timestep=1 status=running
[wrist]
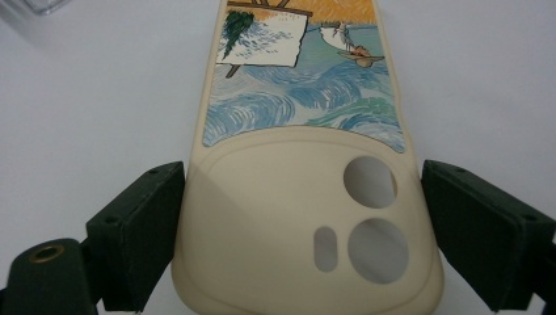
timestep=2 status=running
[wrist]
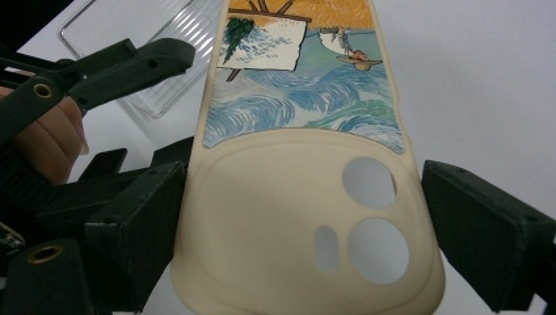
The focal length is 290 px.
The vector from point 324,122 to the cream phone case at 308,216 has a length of 3.1 centimetres.
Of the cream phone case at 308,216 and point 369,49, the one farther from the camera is point 369,49.
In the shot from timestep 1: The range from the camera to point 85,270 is 5.4 centimetres.
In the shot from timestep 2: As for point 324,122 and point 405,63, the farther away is point 405,63.
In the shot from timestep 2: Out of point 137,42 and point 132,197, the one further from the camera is point 137,42.
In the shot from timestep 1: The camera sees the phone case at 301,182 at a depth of 7.9 centimetres.
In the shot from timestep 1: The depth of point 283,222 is 7.6 centimetres.
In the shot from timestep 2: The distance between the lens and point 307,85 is 10.0 centimetres.
